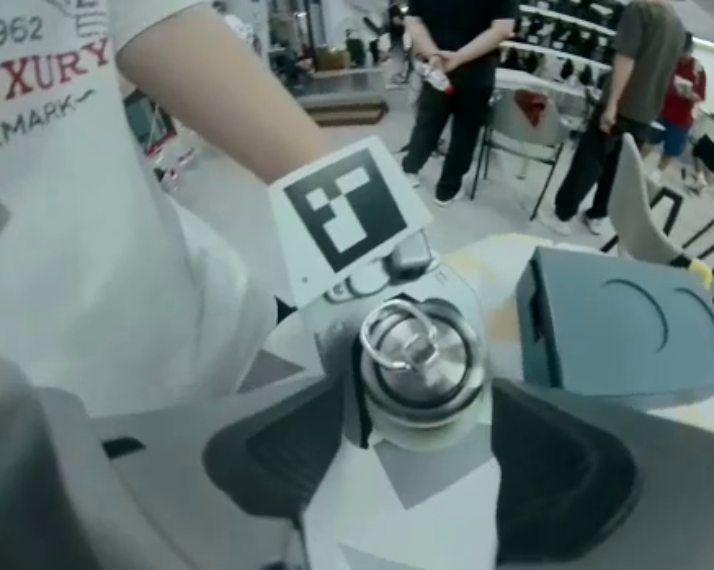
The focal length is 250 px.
Depth of the point at (515, 240) from the viewer? -> It's roughly 31.0 cm from the lens.
What's the depth of the point at (461, 170) in this frame? -> It's about 128.6 cm away.
Could you estimate how far the point at (592, 219) is from the camera? -> Depth: 115.6 cm.
How far back from the lens is the point at (402, 268)? -> About 14.6 cm.
Range to the point at (355, 350)? -> It's 16.9 cm away.
What's the camera depth reading for the point at (459, 177)? -> The depth is 132.9 cm.
Estimate, in the real 3D scene, the distance from the point at (592, 219) to the point at (461, 170). -> It's about 103.1 cm.
